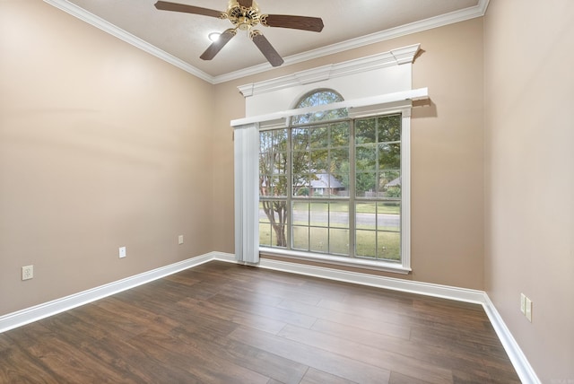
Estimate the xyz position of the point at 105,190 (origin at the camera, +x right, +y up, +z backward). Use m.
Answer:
(-1.99, 0.01, -2.69)

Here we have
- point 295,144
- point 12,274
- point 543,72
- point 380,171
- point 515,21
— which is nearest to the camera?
point 543,72

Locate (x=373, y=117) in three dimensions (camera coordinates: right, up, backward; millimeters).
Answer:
(1036, 897, -2947)

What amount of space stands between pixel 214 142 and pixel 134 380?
3.23 metres

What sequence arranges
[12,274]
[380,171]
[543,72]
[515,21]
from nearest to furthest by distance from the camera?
[543,72] → [515,21] → [12,274] → [380,171]

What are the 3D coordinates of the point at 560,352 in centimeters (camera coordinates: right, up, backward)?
(127, -74, -115)

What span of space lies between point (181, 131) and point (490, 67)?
362 cm

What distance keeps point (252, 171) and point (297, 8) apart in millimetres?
2006

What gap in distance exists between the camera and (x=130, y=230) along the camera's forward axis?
9.64 ft

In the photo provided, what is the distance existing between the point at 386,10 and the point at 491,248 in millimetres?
2476

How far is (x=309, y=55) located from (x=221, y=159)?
79.2 inches

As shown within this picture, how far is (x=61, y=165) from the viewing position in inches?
92.5

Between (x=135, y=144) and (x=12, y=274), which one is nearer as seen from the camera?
(x=12, y=274)

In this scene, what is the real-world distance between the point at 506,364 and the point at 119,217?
3.66m

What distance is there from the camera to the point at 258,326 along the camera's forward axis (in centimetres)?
208

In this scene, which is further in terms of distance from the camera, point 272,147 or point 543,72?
point 272,147

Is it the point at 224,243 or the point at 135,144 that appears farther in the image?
the point at 224,243

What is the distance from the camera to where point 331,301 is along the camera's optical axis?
8.30 ft

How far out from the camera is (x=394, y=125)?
9.52 ft

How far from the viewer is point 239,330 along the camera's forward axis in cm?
202

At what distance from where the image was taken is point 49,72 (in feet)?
7.47

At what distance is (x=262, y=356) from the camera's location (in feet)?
5.57

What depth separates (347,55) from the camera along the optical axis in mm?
3043
